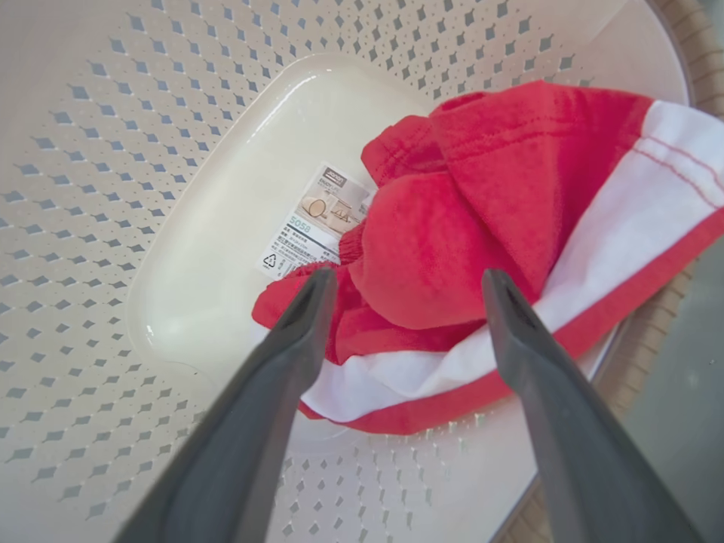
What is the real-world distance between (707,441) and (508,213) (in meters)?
0.294

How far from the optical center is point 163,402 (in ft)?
0.683

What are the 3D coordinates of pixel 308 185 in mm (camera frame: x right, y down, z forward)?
(-35, -58, 249)

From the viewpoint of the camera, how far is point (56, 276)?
173 millimetres

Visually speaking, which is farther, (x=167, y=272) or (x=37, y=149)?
(x=167, y=272)

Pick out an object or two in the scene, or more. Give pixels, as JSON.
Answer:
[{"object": "red clothing", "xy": [457, 225]}]

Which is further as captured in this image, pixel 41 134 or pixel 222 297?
pixel 222 297

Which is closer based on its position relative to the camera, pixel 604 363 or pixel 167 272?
pixel 604 363

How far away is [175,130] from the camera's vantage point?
19.7 cm

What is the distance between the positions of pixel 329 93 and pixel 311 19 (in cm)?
5.0

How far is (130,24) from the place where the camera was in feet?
0.486

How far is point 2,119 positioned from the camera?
5.15 inches

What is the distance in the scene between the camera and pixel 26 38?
4.87 inches

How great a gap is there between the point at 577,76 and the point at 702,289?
0.751 ft

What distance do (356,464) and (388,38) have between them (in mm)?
242

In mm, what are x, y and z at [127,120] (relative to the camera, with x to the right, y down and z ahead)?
(-107, -70, 172)

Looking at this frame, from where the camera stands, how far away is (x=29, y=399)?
0.512 ft

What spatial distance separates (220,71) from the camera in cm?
19.6
